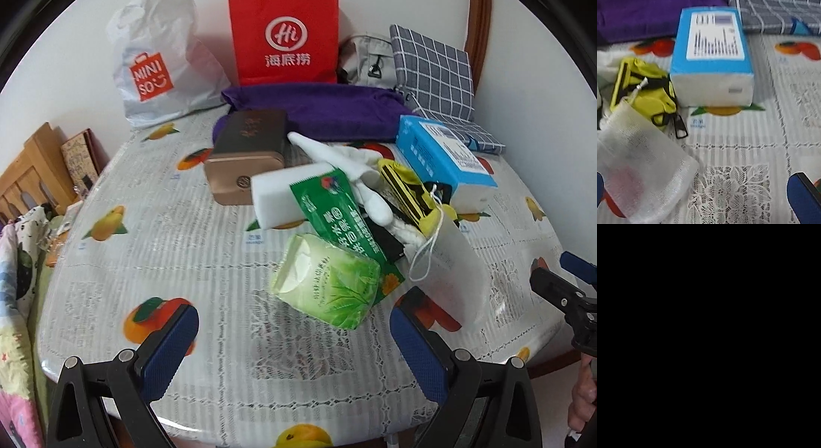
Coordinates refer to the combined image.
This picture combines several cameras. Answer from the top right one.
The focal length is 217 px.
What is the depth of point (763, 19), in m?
0.35
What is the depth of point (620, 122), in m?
0.20
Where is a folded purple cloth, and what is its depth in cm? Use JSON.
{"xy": [649, 10], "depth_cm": 44.5}
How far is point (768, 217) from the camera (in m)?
0.17
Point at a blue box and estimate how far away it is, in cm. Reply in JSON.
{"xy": [712, 57], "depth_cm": 23.0}
